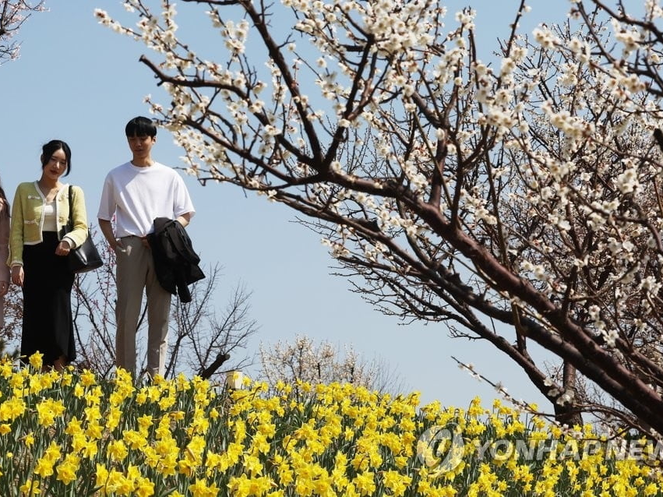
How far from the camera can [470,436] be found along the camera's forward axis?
14.5 metres

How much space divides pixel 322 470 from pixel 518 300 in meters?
1.86

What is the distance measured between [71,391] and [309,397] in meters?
4.17

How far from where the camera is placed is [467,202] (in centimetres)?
709

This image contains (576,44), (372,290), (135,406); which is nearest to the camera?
(576,44)

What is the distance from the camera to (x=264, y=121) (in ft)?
20.9

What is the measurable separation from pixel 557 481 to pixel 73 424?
5500 mm

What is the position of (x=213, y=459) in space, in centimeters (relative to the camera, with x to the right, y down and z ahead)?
(-56, 101, 796)

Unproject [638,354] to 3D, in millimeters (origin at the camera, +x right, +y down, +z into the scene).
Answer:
(1325, 456, 7234)

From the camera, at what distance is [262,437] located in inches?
347

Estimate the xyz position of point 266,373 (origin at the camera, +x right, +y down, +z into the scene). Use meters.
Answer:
(-1.35, 2.61, 34.86)

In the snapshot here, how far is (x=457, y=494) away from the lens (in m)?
10.8

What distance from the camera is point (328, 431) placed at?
421 inches

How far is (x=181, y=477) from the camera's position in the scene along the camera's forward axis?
27.4 ft

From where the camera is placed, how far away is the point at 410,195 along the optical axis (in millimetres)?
6380

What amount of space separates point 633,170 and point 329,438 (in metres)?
5.08

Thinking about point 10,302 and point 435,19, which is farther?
point 10,302

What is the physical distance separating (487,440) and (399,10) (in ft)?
24.9

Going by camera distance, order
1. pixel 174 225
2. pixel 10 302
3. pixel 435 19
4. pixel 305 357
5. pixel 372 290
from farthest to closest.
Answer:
1. pixel 305 357
2. pixel 10 302
3. pixel 372 290
4. pixel 174 225
5. pixel 435 19

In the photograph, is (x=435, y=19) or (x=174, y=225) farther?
(x=174, y=225)

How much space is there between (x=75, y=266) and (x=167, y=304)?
34.1 inches

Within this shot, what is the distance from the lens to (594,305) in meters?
6.63

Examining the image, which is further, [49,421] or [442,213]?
[49,421]
